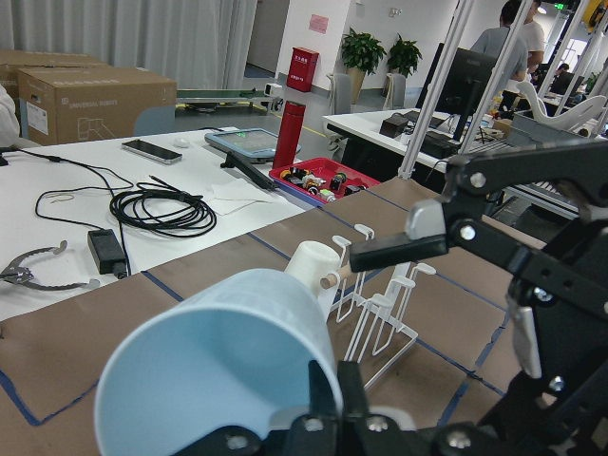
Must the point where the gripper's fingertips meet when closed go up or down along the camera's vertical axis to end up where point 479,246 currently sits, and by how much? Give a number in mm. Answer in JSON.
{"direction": "up", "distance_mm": 51}

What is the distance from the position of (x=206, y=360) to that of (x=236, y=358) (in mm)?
16

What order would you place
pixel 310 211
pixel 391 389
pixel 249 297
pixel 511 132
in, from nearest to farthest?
pixel 249 297, pixel 391 389, pixel 310 211, pixel 511 132

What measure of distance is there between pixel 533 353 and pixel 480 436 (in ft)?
0.264

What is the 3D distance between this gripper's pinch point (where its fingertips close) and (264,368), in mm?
55

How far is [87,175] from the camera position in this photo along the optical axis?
109.3cm

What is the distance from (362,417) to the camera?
0.119 meters

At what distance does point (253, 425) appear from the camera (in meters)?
0.177

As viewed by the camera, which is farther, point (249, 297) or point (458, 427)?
point (249, 297)

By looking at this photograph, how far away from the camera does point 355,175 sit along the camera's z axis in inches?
57.47

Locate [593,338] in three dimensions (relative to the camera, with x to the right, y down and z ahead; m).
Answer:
(0.110, 0.042, 0.169)

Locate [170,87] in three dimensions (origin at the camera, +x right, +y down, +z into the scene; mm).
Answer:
(-964, -1009, 3129)

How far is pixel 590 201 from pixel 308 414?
0.436 ft

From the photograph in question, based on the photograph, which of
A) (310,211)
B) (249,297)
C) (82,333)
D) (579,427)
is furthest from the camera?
(310,211)

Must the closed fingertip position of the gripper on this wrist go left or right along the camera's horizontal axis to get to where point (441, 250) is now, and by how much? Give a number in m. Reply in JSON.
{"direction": "right", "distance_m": 0.039}

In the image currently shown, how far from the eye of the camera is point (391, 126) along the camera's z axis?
2128 mm

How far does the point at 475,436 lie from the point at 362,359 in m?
0.557

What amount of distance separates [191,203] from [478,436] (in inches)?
40.52

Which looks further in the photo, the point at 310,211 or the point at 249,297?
the point at 310,211

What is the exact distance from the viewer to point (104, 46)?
3439mm

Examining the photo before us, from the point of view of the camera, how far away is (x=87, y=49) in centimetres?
335.7

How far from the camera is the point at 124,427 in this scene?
14.8 cm

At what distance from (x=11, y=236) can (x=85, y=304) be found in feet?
1.100

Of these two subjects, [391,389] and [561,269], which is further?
[391,389]

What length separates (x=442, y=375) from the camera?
0.653 metres

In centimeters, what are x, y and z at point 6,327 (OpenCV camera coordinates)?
(-36.9, 12.0, 53.9)

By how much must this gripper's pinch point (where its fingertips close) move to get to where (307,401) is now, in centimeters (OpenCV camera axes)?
(-1.2, 1.3, 2.2)
